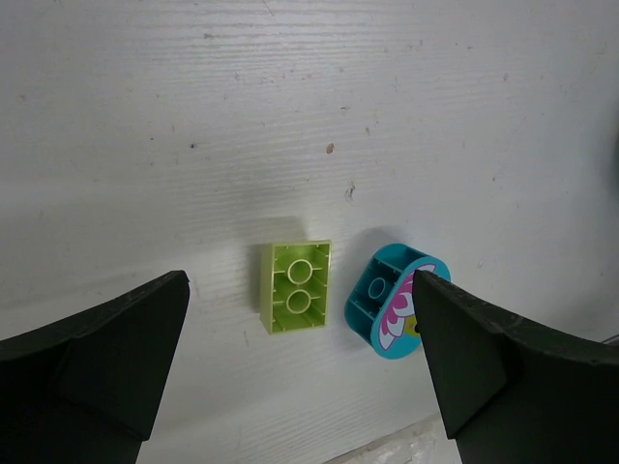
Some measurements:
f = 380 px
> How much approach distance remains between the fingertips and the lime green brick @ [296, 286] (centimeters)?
2.0cm
